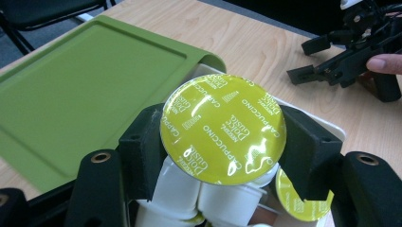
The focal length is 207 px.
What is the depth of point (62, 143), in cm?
12.2
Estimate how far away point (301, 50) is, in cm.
37.2
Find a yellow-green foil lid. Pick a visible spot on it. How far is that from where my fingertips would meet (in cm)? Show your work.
Where the fingertips would meet: at (218, 127), depth ≈ 11.4 cm
Yellow-green foil lid: at (223, 129), depth ≈ 7.5 cm
Ahead = object depth - fingertip depth = 7.5 - 11.4 = -3.9 cm
Right of the fingertips ≈ -0.1 cm
Down from the fingertips ≈ -0.2 cm
Distance = √(ahead² + right² + down²) = √((-3.9)² + (-0.1)² + (-0.2)²) = 3.9 cm
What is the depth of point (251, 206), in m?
0.141
